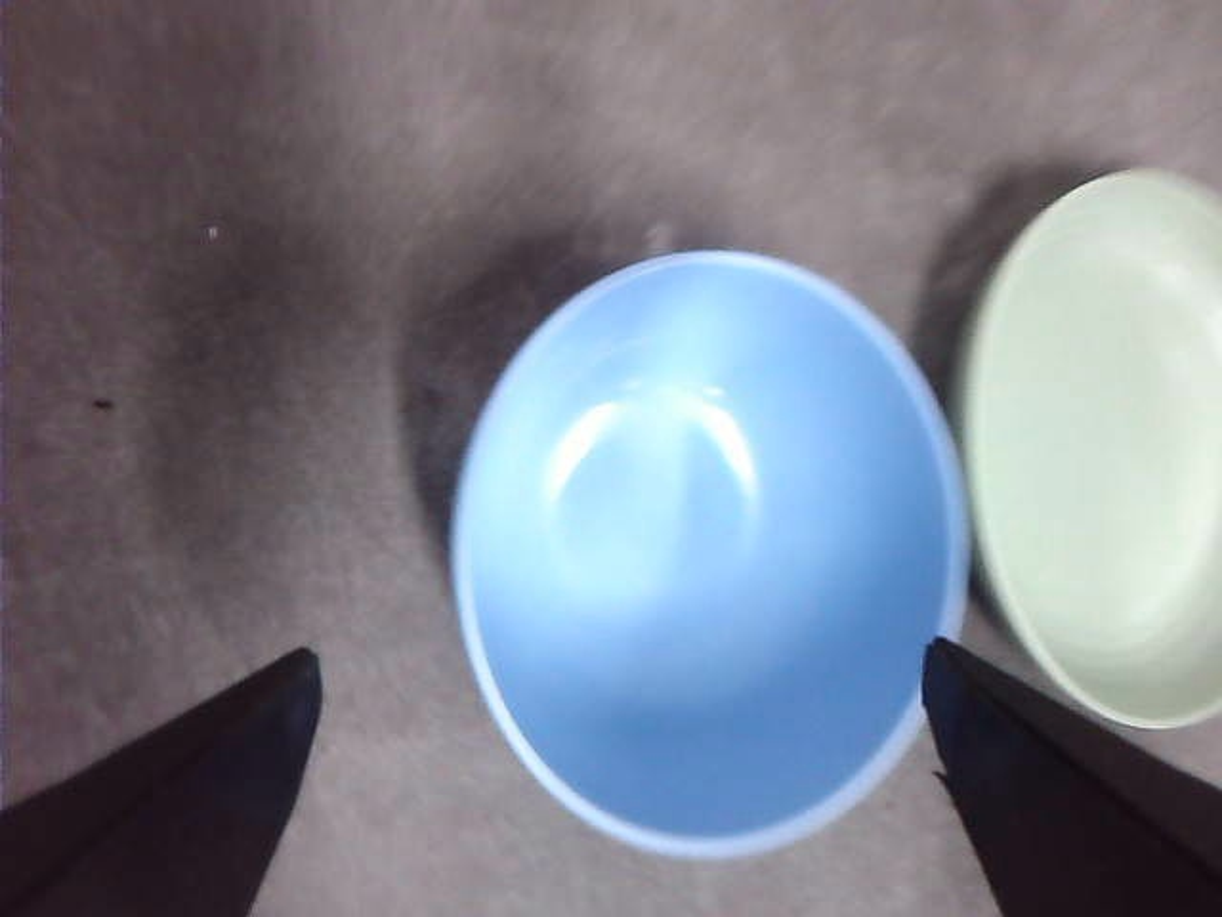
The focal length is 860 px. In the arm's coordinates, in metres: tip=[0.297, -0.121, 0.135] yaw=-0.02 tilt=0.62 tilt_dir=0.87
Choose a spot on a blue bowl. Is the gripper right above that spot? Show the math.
Blue bowl: pixel (711, 545)
Spot straight below the gripper: (446, 616)
Error right in the image ≈ 0.079 m
Error up in the image ≈ 0.019 m
Image right, in the arm's axes = (cos(yaw), sin(yaw)) = (cos(-0.02), sin(-0.02)) = (1.000, -0.020)
Image up, in the arm's axes = (-sin(yaw), cos(yaw)) = (0.020, 1.000)
Move = error right × image right + error up × image up = 0.079 × (1.000, -0.020) + 0.019 × (0.020, 1.000) = (0.079, 0.017) m
New position = tip + move = (0.297, -0.121) + (0.079, 0.017) = (0.376, -0.104) m
Length of the move = √(0.079² + 0.017²) = 0.081 m
Lined up (within 0.02 m)? 0.081 ≥ 0.02, so no
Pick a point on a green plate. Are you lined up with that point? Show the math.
Green plate: pixel (1093, 373)
Spot straight below the gripper: (446, 616)
Error right in the image ≈ 0.241 m
Error up in the image ≈ 0.084 m
Image right, in the arm's axes = (cos(yaw), sin(yaw)) = (cos(-0.02), sin(-0.02)) = (1.000, -0.020)
Image up, in the arm's axes = (-sin(yaw), cos(yaw)) = (0.020, 1.000)
Move = error right × image right + error up × image up = 0.241 × (1.000, -0.020) + 0.084 × (0.020, 1.000) = (0.243, 0.079) m
New position = tip + move = (0.297, -0.121) + (0.243, 0.079) = (0.540, -0.042) m
Length of the move = √(0.243² + 0.079²) = 0.256 m
Lined up (within 0.02 m)? 0.256 ≥ 0.02, so no
